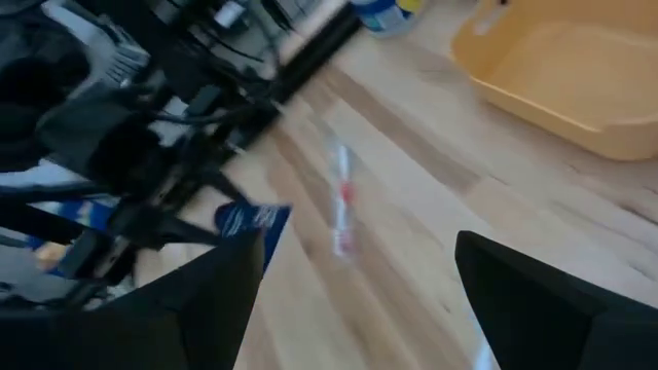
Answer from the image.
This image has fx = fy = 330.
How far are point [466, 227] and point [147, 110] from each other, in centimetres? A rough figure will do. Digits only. 30
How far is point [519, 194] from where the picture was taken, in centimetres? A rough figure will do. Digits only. 31
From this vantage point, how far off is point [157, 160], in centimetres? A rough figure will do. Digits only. 27
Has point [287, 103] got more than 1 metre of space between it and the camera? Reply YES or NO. NO.
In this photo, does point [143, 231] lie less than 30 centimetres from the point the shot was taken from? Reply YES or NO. YES.
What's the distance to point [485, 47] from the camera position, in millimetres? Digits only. 364
